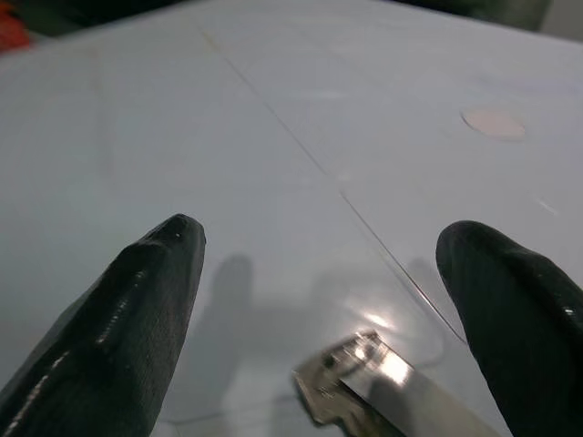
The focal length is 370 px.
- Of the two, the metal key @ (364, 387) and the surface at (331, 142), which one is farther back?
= surface at (331, 142)
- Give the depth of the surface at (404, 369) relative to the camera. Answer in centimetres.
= 13.0
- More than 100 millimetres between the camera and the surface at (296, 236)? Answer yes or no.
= Yes.
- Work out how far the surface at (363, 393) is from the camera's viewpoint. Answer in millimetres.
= 122
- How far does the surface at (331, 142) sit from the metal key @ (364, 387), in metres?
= 0.163
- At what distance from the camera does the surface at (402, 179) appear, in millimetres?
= 221
